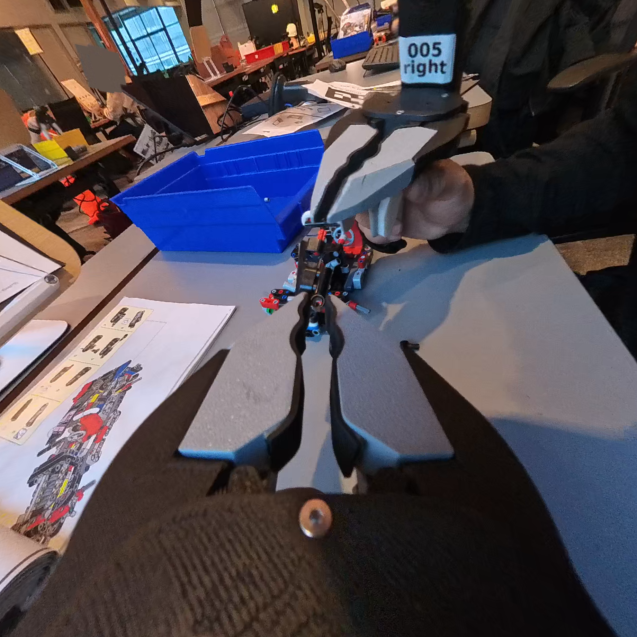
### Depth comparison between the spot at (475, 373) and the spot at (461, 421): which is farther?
The spot at (475, 373).

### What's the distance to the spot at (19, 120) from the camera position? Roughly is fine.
1.42 m.

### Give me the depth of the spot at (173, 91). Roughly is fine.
0.75 m.

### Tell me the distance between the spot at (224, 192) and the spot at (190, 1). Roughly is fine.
3.48 m.

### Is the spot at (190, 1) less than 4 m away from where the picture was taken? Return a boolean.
True

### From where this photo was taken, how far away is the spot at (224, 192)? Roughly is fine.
0.35 m.

